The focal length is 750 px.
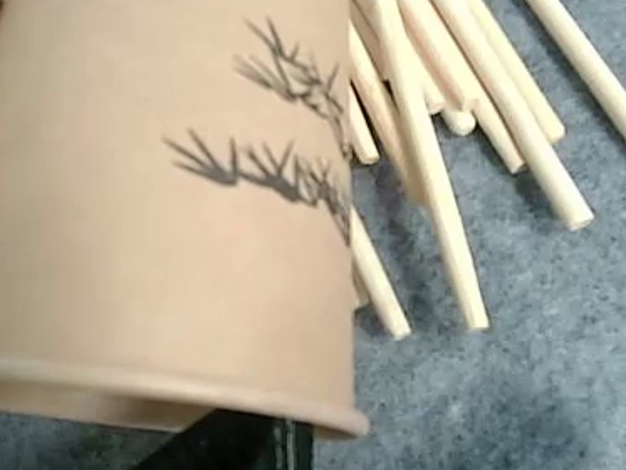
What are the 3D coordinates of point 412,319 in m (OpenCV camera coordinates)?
(0.020, 0.017, 0.151)

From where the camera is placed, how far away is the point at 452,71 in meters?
0.158

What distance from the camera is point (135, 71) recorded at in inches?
3.72

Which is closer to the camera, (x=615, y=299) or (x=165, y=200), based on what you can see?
(x=165, y=200)

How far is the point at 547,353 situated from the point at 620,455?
0.023 meters

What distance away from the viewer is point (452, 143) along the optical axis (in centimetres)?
16.2

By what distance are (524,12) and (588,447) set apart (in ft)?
0.313

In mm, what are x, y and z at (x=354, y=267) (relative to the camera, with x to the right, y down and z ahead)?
(8, 7, 151)

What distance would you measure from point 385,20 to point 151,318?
10.4cm

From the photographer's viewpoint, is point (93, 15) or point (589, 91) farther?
point (589, 91)

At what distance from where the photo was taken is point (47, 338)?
0.263 ft

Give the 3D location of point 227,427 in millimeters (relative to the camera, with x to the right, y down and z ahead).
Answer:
(-12, 26, 105)

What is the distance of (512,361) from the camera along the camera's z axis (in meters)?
0.146

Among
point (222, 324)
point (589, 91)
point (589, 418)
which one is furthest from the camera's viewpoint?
point (589, 91)

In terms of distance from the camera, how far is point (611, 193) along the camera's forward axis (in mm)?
154

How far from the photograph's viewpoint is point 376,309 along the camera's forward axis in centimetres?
14.5

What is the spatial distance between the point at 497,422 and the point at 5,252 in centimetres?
9.6

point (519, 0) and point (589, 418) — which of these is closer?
point (589, 418)

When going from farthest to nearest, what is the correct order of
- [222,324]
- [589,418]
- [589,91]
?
[589,91] > [589,418] > [222,324]

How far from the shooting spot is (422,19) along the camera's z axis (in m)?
0.163

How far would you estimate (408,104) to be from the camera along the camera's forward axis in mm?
157

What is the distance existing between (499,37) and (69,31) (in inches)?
3.79
